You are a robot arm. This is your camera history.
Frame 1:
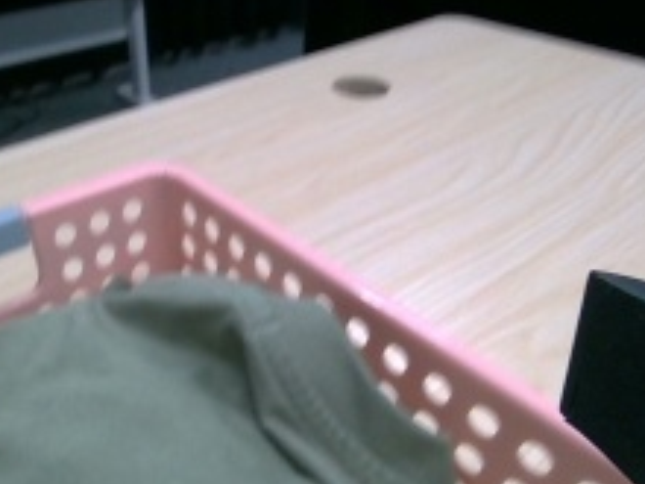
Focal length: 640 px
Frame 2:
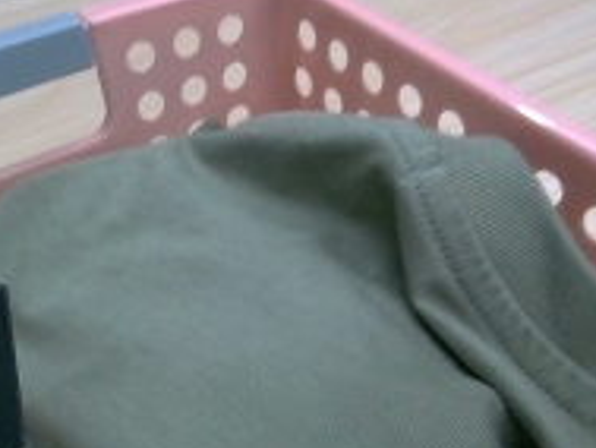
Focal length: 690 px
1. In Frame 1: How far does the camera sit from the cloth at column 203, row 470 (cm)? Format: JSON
{"value_cm": 16.2}
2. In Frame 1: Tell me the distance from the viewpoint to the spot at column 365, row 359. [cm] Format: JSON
{"value_cm": 20.9}
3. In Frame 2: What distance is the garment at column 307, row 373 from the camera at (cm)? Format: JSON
{"value_cm": 12.3}
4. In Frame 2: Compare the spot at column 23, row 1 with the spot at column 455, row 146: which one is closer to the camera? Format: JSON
{"value": "spot at column 455, row 146"}
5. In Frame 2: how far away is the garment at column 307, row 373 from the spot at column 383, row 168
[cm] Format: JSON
{"value_cm": 4.9}
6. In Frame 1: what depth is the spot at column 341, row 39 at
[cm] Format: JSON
{"value_cm": 181.7}
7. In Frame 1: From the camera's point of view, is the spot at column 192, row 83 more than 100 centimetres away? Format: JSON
{"value": true}
